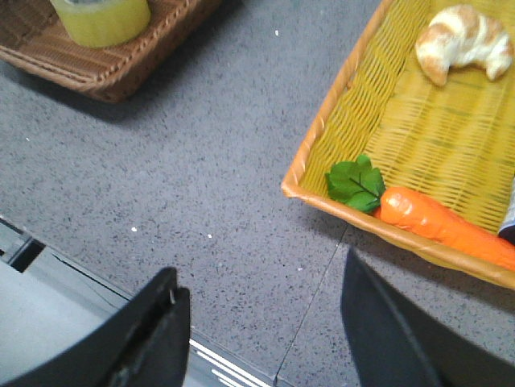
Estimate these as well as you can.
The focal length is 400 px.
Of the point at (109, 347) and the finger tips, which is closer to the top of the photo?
The finger tips are closer to the top edge than the point at (109, 347).

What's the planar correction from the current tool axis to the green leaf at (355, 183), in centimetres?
The in-plane displacement from the gripper axis to the green leaf at (355, 183) amounts to 8.0 centimetres to the right and 4.6 centimetres down.

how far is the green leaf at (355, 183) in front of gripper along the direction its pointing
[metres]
Roughly 0.215 metres ahead of the tips.

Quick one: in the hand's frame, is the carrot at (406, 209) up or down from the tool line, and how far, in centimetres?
The up/down offset of the carrot at (406, 209) from the tool axis, in the gripper frame, is 6.1 centimetres down.

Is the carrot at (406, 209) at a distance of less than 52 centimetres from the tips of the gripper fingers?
Yes

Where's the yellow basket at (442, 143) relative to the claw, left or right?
Right, I think.

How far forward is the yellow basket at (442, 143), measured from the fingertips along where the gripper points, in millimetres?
297 millimetres from the fingertips.

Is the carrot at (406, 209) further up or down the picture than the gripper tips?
The carrot at (406, 209) is further up in the picture.

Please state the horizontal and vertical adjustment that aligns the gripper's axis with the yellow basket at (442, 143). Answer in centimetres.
You'd move 18.5 centimetres to the right and 3.2 centimetres down.

